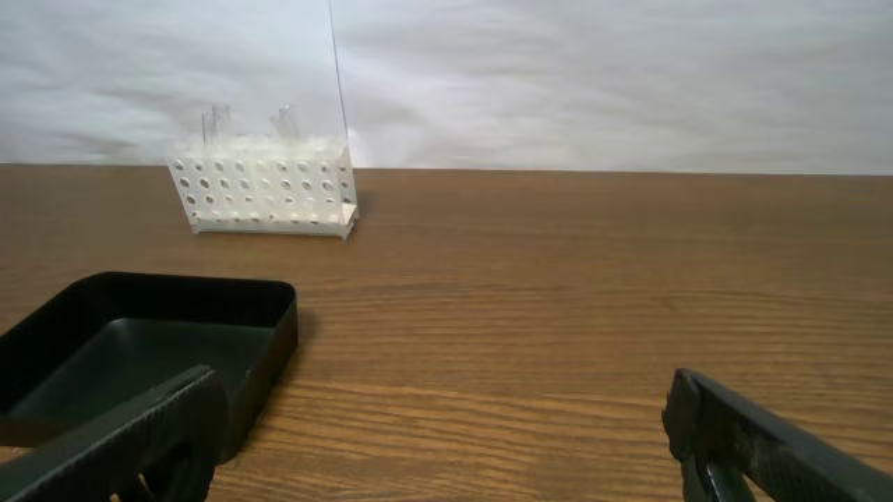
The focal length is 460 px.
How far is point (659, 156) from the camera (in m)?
0.597
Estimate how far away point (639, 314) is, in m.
0.374
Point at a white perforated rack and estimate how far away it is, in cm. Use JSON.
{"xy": [261, 183], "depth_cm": 46.5}
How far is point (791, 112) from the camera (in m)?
0.551
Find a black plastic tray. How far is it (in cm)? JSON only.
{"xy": [129, 328], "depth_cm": 36.8}
